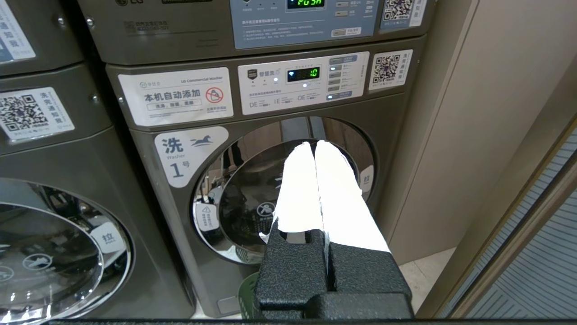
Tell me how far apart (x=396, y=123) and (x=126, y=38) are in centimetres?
64.2

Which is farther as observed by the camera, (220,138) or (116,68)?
(220,138)

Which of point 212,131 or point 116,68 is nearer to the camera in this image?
point 116,68

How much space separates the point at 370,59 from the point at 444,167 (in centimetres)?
48.9

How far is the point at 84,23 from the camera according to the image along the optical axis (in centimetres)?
50.0

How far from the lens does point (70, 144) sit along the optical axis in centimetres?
56.2

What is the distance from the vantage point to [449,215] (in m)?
1.118

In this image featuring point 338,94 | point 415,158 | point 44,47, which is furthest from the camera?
point 415,158

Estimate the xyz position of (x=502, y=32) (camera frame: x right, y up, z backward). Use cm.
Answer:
(49.4, 29.8, -66.9)

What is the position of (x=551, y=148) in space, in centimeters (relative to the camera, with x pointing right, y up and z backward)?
(42.9, 2.1, -47.2)

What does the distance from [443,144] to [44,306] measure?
3.857 ft

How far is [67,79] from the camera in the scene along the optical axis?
0.504m

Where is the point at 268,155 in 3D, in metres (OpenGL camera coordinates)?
(-0.048, 0.017, -0.710)

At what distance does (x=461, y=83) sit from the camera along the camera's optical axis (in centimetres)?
72.8

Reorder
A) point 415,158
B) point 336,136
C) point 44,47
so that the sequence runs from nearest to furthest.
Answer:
point 44,47, point 336,136, point 415,158

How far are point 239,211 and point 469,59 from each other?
0.684 meters

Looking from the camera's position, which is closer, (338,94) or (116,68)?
(116,68)

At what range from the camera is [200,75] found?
0.537 metres

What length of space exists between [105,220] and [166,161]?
231 mm

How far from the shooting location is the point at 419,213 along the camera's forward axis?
1046 millimetres

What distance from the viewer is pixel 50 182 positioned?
1.931ft

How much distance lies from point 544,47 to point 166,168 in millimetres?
973

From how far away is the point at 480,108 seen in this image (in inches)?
31.51
